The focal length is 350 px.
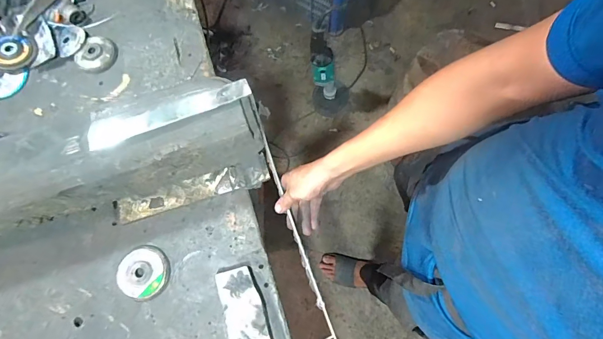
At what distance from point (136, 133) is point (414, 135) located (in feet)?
1.241

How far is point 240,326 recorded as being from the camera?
0.537 metres

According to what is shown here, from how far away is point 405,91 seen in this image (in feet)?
4.132

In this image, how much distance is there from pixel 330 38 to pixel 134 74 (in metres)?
1.287

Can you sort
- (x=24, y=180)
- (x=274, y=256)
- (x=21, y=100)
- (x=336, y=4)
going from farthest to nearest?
(x=336, y=4) → (x=274, y=256) → (x=21, y=100) → (x=24, y=180)

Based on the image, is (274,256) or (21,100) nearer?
(21,100)

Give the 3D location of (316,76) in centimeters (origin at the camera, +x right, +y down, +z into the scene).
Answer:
(5.8, -36.0, 133.9)

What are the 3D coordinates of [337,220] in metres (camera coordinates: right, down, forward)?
(0.155, 0.220, 1.500)

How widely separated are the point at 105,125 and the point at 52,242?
257 millimetres

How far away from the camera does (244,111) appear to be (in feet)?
1.706

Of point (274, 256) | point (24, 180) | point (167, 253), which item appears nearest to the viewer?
point (24, 180)

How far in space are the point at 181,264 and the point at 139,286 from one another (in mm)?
72

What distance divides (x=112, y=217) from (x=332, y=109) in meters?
1.133

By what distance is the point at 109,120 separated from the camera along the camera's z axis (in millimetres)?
501

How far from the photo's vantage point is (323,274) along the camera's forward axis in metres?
1.388

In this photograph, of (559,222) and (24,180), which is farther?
(24,180)

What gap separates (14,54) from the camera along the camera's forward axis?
0.684m

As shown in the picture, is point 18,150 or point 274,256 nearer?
point 18,150

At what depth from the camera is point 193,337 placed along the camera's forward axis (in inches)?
21.67

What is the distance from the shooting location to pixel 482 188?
0.320 meters

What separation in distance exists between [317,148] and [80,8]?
3.491 ft

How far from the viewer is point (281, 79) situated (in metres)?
1.732

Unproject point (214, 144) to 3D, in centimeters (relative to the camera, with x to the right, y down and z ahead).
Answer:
(-13.0, -3.7, 51.7)
